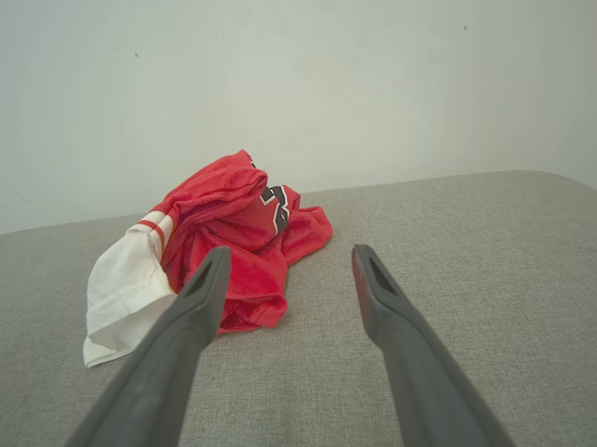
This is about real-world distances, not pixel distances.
- the spot at [351, 388] to the spot at [379, 385] dist: 1.7 cm
- depth reading for the spot at [384, 393]: 17.5 cm
- the spot at [209, 303] range from camera: 8.5 cm
